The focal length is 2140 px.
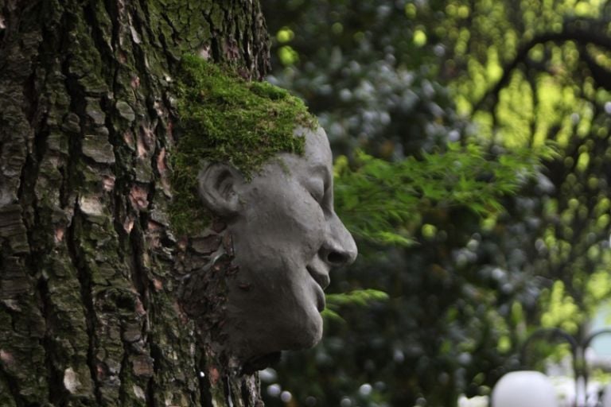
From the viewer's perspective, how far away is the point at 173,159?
13.9ft

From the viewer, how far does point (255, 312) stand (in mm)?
4184

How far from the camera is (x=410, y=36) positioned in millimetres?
13039

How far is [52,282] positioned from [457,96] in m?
11.0

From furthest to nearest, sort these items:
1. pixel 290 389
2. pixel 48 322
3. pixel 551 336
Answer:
pixel 551 336
pixel 290 389
pixel 48 322

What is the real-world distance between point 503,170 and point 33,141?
3.49m

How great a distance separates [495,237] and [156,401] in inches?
342

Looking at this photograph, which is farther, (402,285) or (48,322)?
(402,285)

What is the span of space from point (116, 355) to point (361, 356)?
7772 millimetres

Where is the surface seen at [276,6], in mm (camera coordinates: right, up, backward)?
(-160, 1088, -11820)

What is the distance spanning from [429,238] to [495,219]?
752 mm

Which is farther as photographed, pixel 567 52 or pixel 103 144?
pixel 567 52

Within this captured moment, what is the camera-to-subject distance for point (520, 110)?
1672 centimetres

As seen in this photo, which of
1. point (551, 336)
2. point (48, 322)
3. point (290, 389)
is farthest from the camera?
point (551, 336)

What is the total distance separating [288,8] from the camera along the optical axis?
12.0 m

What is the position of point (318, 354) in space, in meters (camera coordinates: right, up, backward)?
(0.06, -0.73, -10.42)

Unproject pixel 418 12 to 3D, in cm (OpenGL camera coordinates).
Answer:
(73, 122, -1368)

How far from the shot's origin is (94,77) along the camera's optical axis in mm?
4082

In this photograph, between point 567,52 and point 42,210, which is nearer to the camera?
point 42,210

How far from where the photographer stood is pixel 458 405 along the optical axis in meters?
12.0

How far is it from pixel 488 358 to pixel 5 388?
863cm

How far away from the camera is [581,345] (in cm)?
1317

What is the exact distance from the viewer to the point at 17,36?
411 centimetres
